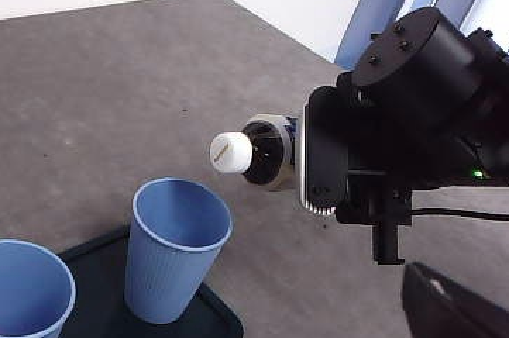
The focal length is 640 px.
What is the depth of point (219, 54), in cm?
104.8
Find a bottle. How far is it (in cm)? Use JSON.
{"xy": [258, 151], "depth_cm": 47.9}
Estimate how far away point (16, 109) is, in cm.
78.1
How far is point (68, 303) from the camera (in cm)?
42.8
